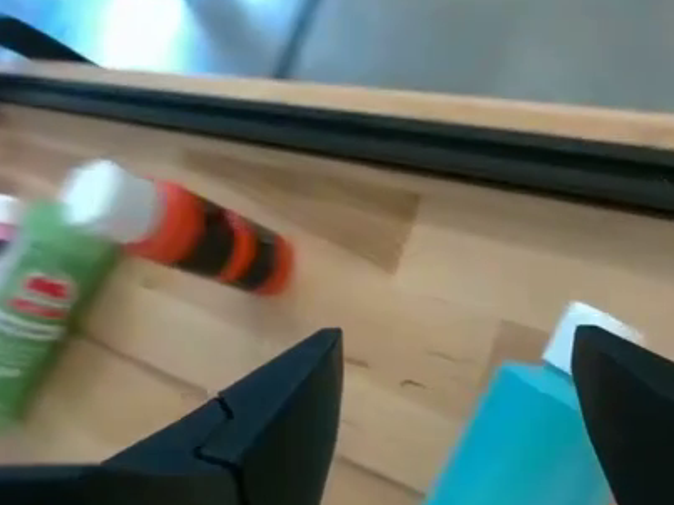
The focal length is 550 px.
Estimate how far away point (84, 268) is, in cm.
31.3
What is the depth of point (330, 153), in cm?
27.8
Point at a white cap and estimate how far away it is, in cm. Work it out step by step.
Position in the image: (111, 199)
Edge pixels: (66, 182), (160, 221)
Span in the image = sqrt((160 - 66)^2 + (221 - 182)^2) = 102 px
Physical span: about 3.7 cm
Depth = focal length * physical span / span in the image = 550 * 3.7 / 102 = 20.0 cm
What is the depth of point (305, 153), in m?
0.290
